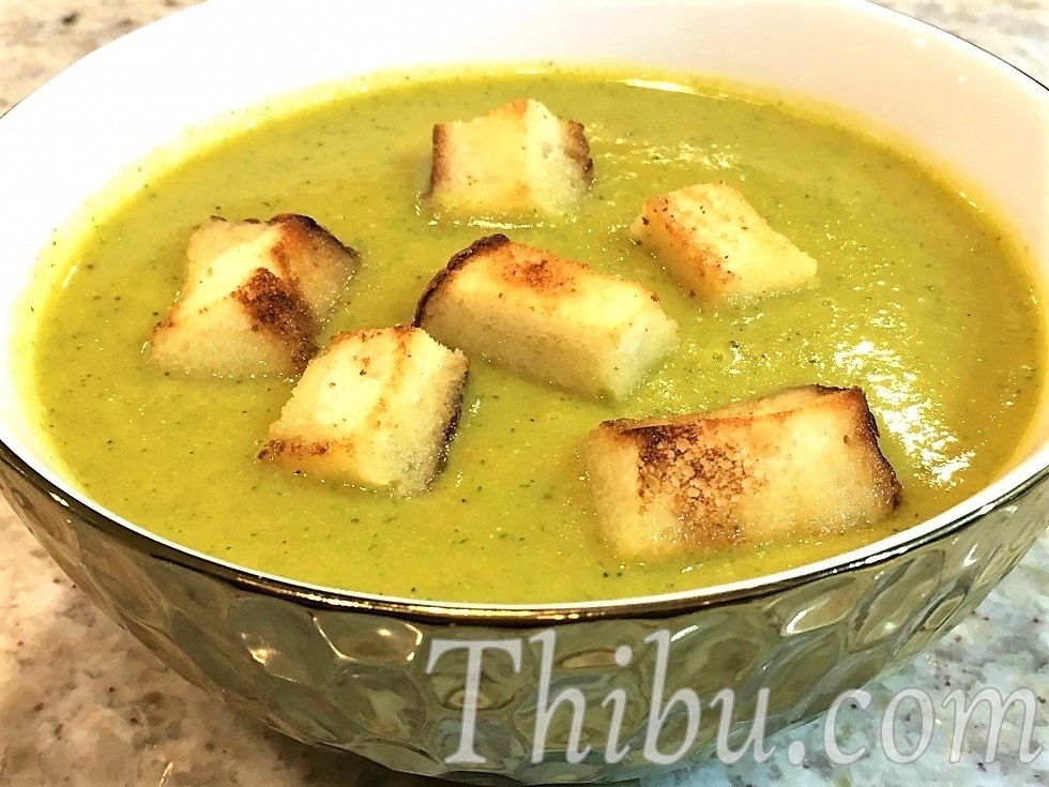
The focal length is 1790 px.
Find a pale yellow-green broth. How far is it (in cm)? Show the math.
Location: (522, 433)
Opposite edges: (35, 373), (1032, 298)
Span in pixels = √((1032 − 35)² + (373 − 298)²) = 1000 px
Real span ≈ 12.1 cm
Depth = focal length × real span ÷ span in pixels = 1790 × 12.1 ÷ 1000 = 21.7 cm
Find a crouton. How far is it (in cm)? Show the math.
Location: (741, 473)
Opposite edges: (593, 493), (882, 456)
Span in pixels = √((882 − 593)² + (493 − 456)²) = 291 px
Real span ≈ 3.0 cm
Depth = focal length × real span ÷ span in pixels = 1790 × 3.0 ÷ 291 = 18.5 cm
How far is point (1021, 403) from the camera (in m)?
0.208
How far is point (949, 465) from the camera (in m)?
0.199
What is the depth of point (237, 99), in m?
0.271
